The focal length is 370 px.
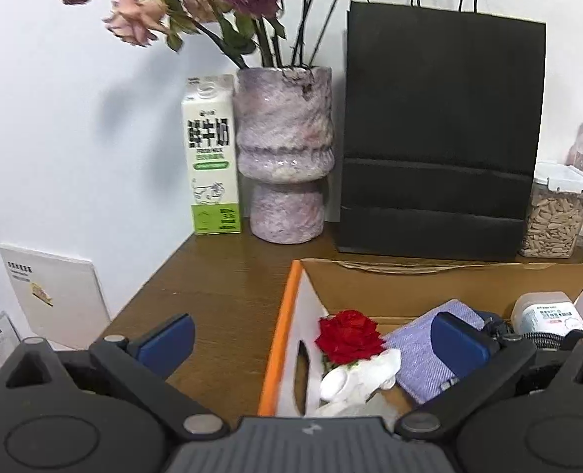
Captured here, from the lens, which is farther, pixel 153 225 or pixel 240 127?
pixel 153 225

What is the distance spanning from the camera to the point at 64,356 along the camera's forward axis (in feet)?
0.284

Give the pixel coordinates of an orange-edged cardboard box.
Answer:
(277, 339)

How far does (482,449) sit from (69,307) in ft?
3.464

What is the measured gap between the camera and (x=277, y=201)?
1.635ft

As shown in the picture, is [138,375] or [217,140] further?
[217,140]

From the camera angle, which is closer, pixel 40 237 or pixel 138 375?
pixel 138 375

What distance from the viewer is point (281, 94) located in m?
0.422

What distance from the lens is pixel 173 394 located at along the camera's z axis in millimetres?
71

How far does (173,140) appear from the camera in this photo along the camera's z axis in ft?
2.020

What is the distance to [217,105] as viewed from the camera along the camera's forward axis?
477 mm

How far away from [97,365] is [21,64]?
0.886 m

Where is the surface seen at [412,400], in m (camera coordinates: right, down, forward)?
(0.093, 0.129, 0.261)

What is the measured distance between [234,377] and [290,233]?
250 mm

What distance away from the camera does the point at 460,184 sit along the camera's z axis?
1.421 ft

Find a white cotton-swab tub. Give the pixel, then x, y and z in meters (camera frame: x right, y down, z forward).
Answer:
(545,314), at (0.231, 0.074, 0.277)

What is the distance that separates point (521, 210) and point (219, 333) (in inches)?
15.73

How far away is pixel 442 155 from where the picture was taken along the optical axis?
0.426 m

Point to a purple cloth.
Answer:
[425,348]

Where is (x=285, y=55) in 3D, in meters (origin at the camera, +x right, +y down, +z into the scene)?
(-0.010, -0.218, 0.413)
